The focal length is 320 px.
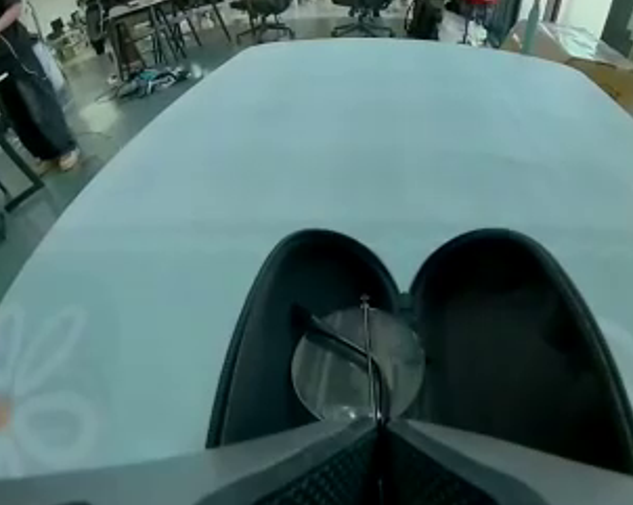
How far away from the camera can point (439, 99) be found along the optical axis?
30.5cm

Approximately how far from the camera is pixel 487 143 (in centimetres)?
23.7

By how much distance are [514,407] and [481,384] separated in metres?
0.017

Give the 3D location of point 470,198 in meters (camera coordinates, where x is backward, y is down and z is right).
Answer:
(-0.193, -0.038, 0.102)

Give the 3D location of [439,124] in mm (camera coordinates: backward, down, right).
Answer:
(-265, -121, 110)

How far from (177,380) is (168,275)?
0.067 m

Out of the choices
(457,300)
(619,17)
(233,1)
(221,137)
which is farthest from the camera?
(233,1)

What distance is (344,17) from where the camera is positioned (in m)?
3.798

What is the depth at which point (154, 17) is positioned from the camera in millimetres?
2801

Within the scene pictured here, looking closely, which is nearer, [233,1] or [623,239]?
[623,239]

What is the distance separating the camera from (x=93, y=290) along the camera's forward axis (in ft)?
0.616

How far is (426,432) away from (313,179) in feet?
0.601

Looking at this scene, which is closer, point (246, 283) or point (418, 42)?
point (246, 283)

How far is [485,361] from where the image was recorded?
4.58 inches

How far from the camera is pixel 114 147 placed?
1967 millimetres

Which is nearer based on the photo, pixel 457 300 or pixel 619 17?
pixel 457 300

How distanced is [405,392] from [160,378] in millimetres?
114

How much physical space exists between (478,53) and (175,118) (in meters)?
0.471

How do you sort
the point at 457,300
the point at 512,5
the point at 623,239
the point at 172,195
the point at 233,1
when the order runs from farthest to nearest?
1. the point at 233,1
2. the point at 512,5
3. the point at 172,195
4. the point at 623,239
5. the point at 457,300

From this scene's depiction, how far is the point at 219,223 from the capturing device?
210mm

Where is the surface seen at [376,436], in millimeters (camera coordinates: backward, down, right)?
(-97, 64, 18)

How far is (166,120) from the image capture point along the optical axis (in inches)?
13.66

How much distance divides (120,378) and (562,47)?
1155 millimetres
